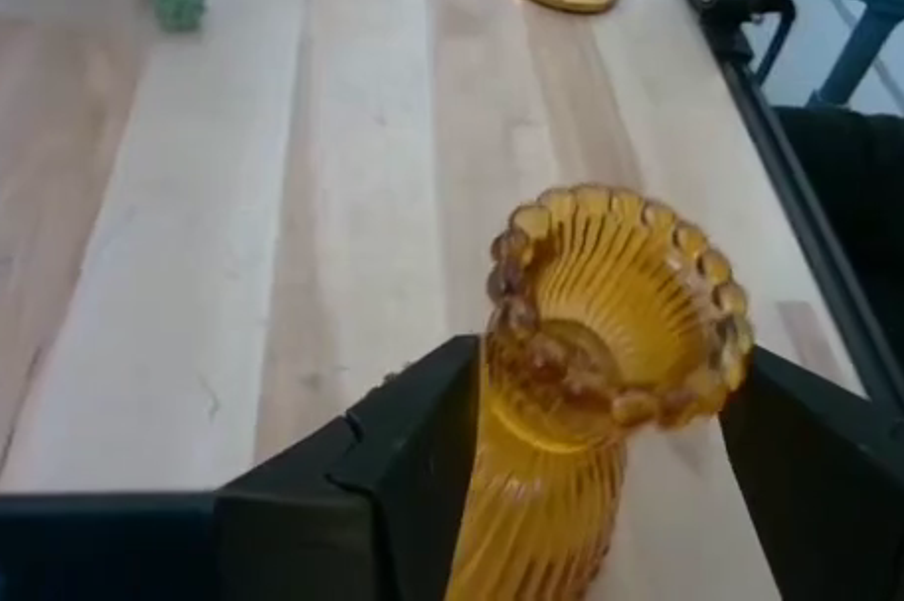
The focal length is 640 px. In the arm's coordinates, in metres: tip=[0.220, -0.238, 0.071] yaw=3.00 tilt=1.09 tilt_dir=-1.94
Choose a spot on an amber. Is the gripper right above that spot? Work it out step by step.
Amber: at (618, 341)
Going straight down, the gripper lands at: (600, 362)
Gap right in the image ≈ 0.000 m
Gap up in the image ≈ 0.001 m
Image right, in the arm's axes = (cos(yaw), sin(yaw)) = (cos(3.00), sin(3.00)) = (-0.990, 0.141)
Image up, in the arm's axes = (-sin(yaw), cos(yaw)) = (-0.141, -0.990)
Move = gap right × image right + gap up × image up = 0.000 × (-0.990, 0.141) + 0.001 × (-0.141, -0.990) = (0.000, -0.001) m
Target = tip + move = (0.220, -0.238) + (0.000, -0.001) = (0.220, -0.239) m
Distance to move = √(0.000² + (-0.001)²) = 0.001 m
Lined up (within 0.02 m)? 0.001 < 0.02, so yes
